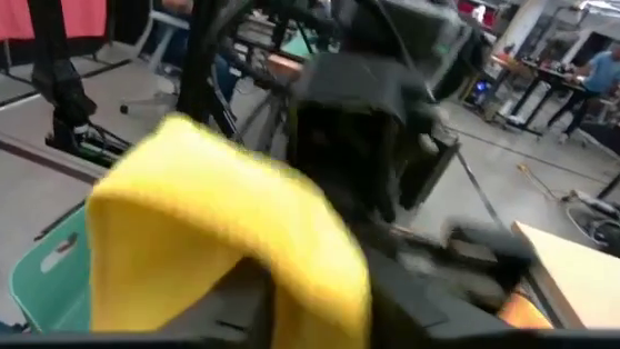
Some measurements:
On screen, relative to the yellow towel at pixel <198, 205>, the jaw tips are lower.
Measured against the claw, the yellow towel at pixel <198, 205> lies left.
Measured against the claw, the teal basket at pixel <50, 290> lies left.
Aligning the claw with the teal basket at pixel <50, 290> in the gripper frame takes 10.3 inches left and 7.4 inches down.
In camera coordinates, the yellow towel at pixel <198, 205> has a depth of 3.5 inches.
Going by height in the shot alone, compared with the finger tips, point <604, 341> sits lower.
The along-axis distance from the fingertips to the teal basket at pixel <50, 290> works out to 9.9 inches.
